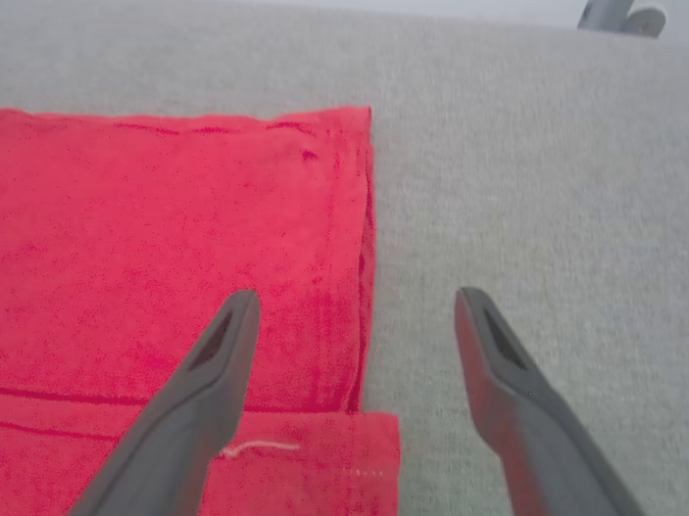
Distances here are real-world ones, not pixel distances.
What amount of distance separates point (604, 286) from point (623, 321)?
18 mm

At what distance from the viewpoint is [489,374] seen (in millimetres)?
83

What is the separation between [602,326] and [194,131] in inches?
8.97

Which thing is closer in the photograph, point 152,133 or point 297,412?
point 297,412

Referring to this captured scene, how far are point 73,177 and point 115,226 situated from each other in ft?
0.14

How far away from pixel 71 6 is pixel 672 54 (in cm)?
44.8

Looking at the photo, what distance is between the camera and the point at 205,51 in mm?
316

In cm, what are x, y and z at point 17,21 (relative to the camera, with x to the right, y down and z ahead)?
(-24.1, -17.4, 33.5)

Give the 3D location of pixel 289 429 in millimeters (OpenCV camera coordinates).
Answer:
(-21, 64, 187)

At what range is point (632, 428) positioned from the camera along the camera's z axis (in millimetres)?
197

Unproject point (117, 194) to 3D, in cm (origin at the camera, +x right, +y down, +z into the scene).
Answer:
(-11.6, -3.3, 24.3)

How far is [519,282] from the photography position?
0.752ft

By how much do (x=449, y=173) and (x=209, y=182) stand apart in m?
0.13

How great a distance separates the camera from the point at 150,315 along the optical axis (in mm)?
213

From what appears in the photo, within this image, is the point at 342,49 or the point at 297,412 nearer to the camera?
the point at 297,412

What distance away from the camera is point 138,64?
30.8 centimetres

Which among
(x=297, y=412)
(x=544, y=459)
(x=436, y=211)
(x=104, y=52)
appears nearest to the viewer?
(x=544, y=459)

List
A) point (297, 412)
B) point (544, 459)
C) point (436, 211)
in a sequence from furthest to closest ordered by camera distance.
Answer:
point (436, 211), point (297, 412), point (544, 459)

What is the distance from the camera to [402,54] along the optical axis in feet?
1.04

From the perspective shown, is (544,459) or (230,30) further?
(230,30)

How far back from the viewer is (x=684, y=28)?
468 millimetres

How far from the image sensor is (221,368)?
8.6 cm

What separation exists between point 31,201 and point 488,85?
0.891 feet
